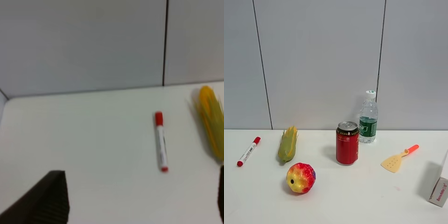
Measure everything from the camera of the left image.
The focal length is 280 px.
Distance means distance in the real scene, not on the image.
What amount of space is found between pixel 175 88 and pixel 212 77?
0.09 m

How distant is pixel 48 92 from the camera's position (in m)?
0.73

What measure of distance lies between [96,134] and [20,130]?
0.603 ft

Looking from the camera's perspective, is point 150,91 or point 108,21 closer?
point 108,21

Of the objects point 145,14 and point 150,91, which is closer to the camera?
point 145,14

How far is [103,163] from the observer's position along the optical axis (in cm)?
62.0

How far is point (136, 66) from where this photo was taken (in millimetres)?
642

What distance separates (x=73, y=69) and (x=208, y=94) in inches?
12.33

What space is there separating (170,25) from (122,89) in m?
0.22

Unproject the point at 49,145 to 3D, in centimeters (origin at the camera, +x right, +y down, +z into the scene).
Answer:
(-14.3, 7.6, 65.8)

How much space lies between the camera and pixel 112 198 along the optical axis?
22.75 inches

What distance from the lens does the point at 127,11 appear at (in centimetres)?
52.3

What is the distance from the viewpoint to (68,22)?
0.55 m

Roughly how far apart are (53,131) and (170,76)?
0.997 feet

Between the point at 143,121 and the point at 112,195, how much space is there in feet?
0.61

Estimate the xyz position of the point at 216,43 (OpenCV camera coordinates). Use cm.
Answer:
(21.4, -14.0, 57.4)

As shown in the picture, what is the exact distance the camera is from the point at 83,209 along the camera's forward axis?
573mm

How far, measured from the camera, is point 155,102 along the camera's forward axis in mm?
686

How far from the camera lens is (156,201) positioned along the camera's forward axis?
0.57 metres

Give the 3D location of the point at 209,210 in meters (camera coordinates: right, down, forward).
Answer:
(0.190, 0.192, 0.546)
